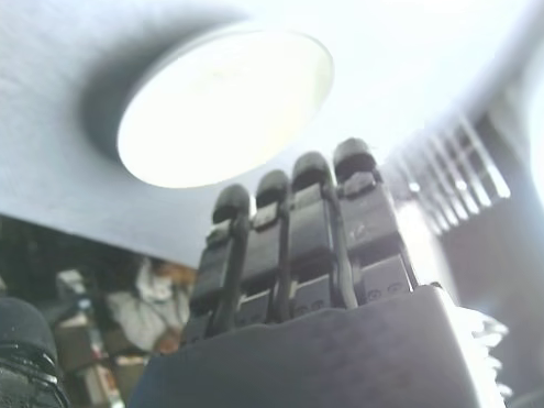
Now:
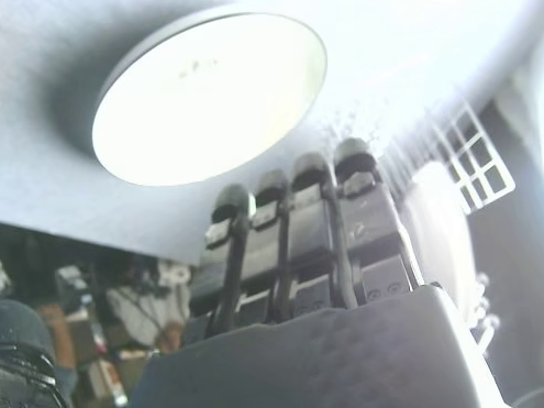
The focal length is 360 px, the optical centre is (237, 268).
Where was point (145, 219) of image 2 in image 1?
[155, 220]
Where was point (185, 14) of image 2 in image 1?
[208, 28]
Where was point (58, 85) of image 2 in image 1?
[90, 90]
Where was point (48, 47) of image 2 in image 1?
[85, 56]
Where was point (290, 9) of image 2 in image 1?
[302, 25]
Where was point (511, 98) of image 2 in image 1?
[504, 112]
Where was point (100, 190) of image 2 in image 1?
[116, 191]
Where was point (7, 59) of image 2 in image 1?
[47, 66]
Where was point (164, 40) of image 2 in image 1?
[188, 51]
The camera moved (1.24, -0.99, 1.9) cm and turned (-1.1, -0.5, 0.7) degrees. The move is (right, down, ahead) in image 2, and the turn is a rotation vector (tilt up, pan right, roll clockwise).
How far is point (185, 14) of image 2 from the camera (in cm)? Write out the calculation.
Same point in image 1: (208, 28)
Lens distortion: small
Without the rotation = (208, 28) rotated by (1.1, 0.5, -0.7) degrees = (208, 18)
Shift in x = 208 - 185 = 23 px
Pixels from centre = 208 - 237 = -29 px
Depth = (focal length × move right - pixels from centre × move ahead) / shift = (360 × 1.24 - (-29) × 1.9) / 23 = (446.4 - (-55.1)) / 23 = 501.5 / 23 = 21.8 cm
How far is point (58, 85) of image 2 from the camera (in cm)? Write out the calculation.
Same point in image 1: (90, 90)
Lens distortion: small
Without the rotation = (90, 90) rotated by (1.1, 0.5, -0.7) degrees = (90, 84)
Shift in x = 90 - 58 = 32 px
Pixels from centre = 90 - 237 = -147 px
Depth = (focal length × move right - pixels from centre × move ahead) / shift = (360 × 1.24 - (-147) × 1.9) / 32 = (446.4 - (-279.3)) / 32 = 725.7 / 32 = 22.7 cm
